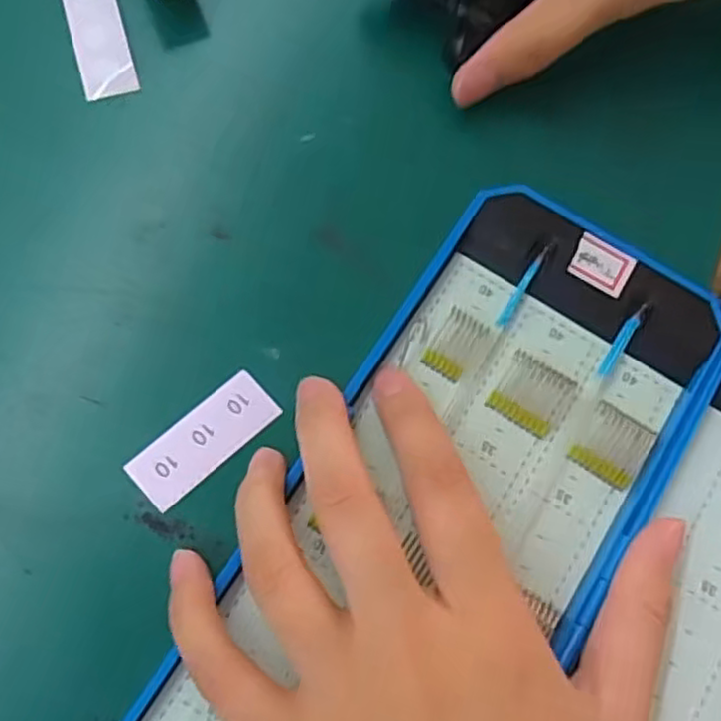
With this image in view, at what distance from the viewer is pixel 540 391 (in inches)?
8.42

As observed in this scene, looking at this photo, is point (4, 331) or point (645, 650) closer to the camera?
point (645, 650)

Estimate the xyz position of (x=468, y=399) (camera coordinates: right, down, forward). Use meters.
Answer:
(0.032, 0.012, 0.213)

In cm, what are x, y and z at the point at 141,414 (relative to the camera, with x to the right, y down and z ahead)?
(-6.6, 1.6, 20.6)

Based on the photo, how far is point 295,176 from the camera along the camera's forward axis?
238 millimetres

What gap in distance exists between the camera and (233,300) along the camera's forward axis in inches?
8.68

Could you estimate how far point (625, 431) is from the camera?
21.2 cm

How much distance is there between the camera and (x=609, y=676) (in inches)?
6.87

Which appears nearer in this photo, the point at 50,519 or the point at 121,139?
the point at 50,519

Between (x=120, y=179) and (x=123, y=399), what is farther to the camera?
(x=120, y=179)

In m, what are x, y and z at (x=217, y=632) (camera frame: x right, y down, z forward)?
(-0.035, 0.067, 0.167)

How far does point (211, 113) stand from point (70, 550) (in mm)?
152

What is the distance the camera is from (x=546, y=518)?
205mm

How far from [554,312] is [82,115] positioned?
6.68 inches

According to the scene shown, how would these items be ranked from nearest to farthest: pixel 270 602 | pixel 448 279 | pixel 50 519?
pixel 270 602, pixel 50 519, pixel 448 279

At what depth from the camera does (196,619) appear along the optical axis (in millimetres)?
169

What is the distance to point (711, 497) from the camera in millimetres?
212

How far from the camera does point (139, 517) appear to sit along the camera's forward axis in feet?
0.645

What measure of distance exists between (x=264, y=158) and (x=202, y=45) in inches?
2.19

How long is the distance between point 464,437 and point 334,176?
0.325 ft

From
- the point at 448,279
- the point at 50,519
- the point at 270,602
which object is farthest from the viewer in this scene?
the point at 448,279

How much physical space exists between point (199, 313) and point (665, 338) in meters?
0.145

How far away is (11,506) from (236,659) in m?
0.083
